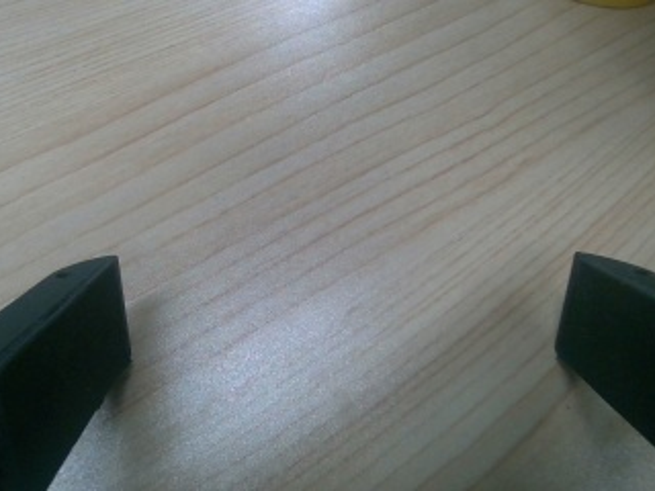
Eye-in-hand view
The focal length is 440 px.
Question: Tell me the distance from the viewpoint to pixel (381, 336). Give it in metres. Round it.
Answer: About 0.10 metres.

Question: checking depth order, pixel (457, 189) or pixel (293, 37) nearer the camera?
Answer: Pixel (457, 189).

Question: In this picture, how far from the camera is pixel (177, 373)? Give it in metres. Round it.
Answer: About 0.09 metres.

